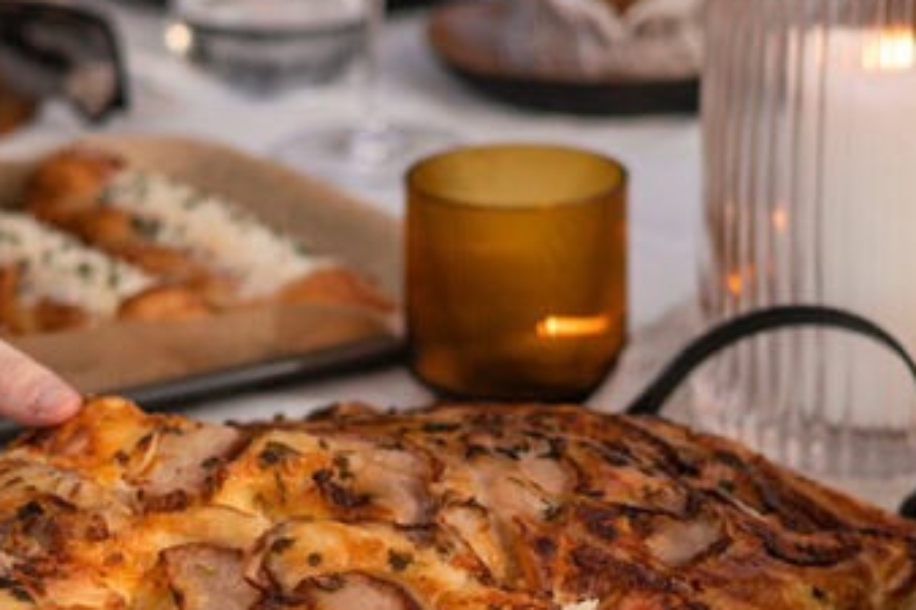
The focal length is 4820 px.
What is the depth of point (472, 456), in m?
1.518
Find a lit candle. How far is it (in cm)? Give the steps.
Location: (898, 204)
Edge pixels: (892, 427), (901, 28)
Apparent size = sqrt((901 - 892)^2 + (427 - 28)^2) = 399 px
Actual size: about 14.0 cm
Distance from the camera = focal length * actual size / apparent size = 4820 * 14.0 / 399 = 169.1 cm
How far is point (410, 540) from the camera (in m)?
1.461
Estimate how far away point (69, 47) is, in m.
2.112
